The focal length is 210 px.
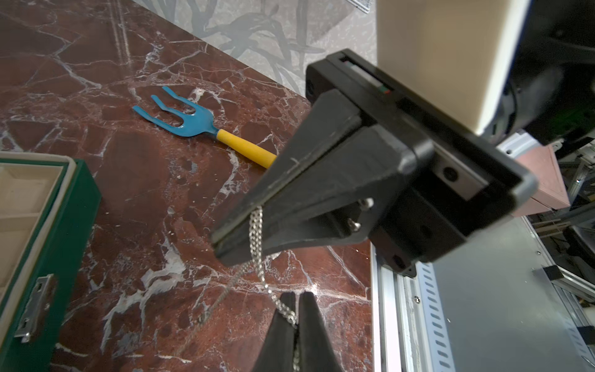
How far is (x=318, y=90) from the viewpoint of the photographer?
10.5cm

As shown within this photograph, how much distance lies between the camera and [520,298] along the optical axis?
42.0 centimetres

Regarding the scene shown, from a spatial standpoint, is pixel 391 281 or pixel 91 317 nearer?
pixel 91 317

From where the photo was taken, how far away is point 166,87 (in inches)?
13.70

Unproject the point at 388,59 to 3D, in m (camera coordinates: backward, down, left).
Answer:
(-0.090, -0.051, -0.040)

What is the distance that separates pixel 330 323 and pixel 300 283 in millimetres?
55

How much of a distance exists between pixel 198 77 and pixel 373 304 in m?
0.485

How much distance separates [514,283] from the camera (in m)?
0.441

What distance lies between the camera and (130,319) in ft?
0.617

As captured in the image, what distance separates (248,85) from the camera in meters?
0.469

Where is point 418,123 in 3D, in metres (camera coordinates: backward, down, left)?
(-0.083, -0.023, -0.049)

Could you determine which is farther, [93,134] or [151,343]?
[93,134]

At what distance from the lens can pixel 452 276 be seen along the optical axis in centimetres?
38.0

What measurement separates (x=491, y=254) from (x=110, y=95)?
2.569 ft

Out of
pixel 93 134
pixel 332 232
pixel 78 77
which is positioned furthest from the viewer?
pixel 78 77

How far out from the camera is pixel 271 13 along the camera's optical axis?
1.627 ft

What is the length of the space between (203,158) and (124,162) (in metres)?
0.093
